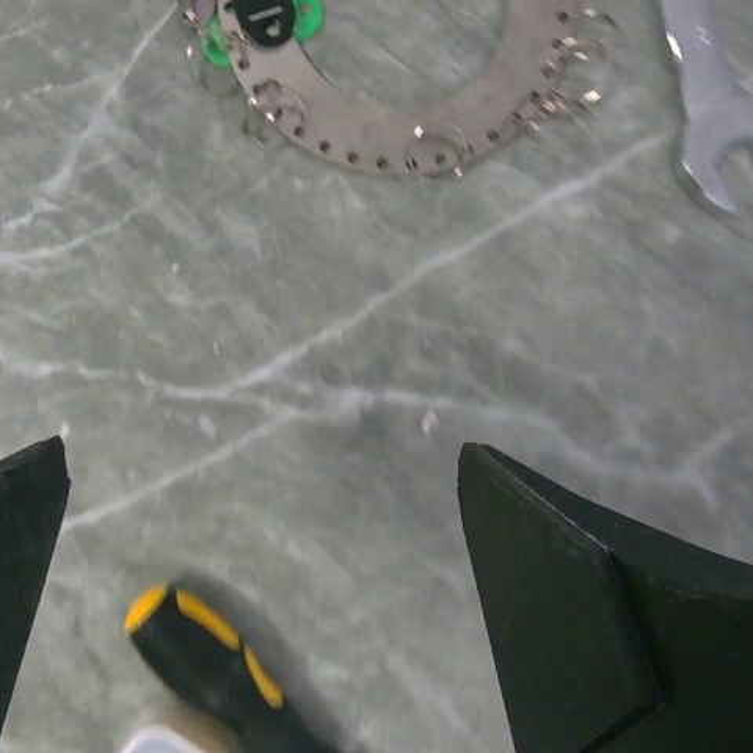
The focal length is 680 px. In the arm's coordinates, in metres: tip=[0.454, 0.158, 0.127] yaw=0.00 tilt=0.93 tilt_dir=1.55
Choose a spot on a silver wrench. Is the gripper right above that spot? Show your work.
Silver wrench: at (731, 118)
Going straight down, the gripper lands at: (269, 438)
Gap right in the image ≈ 0.180 m
Gap up in the image ≈ 0.123 m
Image right, in the arm's axes = (cos(yaw), sin(yaw)) = (cos(0.00), sin(0.00)) = (1.000, 0.000)
Image up, in the arm's axes = (-sin(yaw), cos(yaw)) = (0.000, 1.000)
Move = gap right × image right + gap up × image up = 0.180 × (1.000, 0.000) + 0.123 × (0.000, 1.000) = (0.180, 0.123) m
New position = tip + move = (0.454, 0.158) + (0.180, 0.123) = (0.634, 0.281) m
Distance to move = √(0.180² + 0.123²) = 0.218 m
Lined up (within 0.02 m)? 0.218 ≥ 0.02, so no
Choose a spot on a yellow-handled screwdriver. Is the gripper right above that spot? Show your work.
Yellow-handled screwdriver: at (200, 658)
Going straight down, the gripper lands at: (269, 438)
Gap right in the image ≈ -0.024 m
Gap up in the image ≈ -0.074 m
Image right, in the arm's axes = (cos(yaw), sin(yaw)) = (cos(0.00), sin(0.00)) = (1.000, 0.000)
Image up, in the arm's axes = (-sin(yaw), cos(yaw)) = (0.000, 1.000)
Move = gap right × image right + gap up × image up = -0.024 × (1.000, 0.000) + (-0.074) × (0.000, 1.000) = (-0.024, -0.074) m
New position = tip + move = (0.454, 0.158) + (-0.024, -0.074) = (0.430, 0.084) m
Distance to move = √((-0.024)² + (-0.074)²) = 0.078 m
Lined up (within 0.02 m)? 0.078 ≥ 0.02, so no
